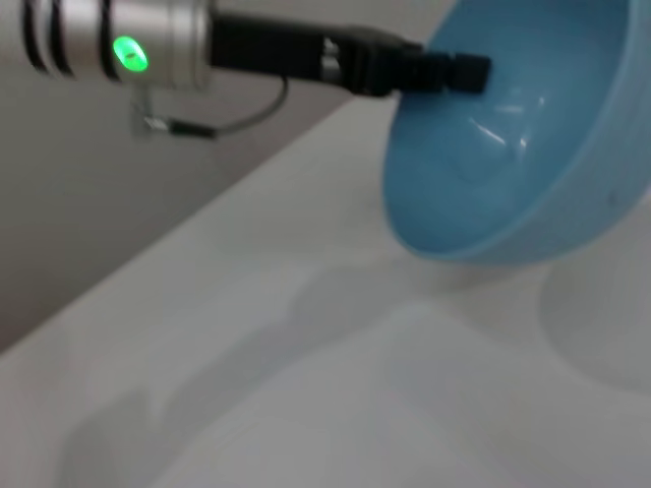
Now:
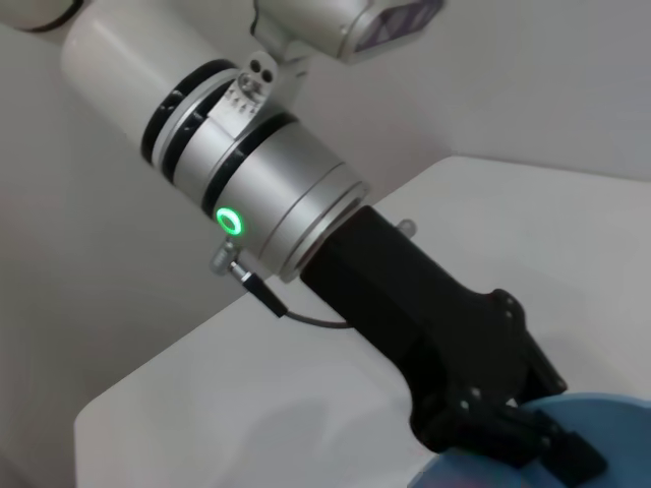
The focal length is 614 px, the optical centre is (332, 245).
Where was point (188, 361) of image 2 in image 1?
[76, 330]
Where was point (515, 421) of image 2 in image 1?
moved
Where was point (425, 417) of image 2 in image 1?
moved
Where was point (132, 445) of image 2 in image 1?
[12, 428]
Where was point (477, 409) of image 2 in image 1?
moved
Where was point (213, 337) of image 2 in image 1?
[103, 302]
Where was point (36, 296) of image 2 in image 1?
out of view
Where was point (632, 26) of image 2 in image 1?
out of view
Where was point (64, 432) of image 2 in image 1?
out of view
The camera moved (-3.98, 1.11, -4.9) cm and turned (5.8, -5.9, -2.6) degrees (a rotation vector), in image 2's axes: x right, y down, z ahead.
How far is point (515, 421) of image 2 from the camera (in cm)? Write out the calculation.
Match in image 1: it moved, so can't triangulate
Estimated depth ~ 26.0 cm
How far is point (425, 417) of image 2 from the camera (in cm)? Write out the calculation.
Match in image 1: it moved, so can't triangulate
Estimated depth ~ 26.9 cm
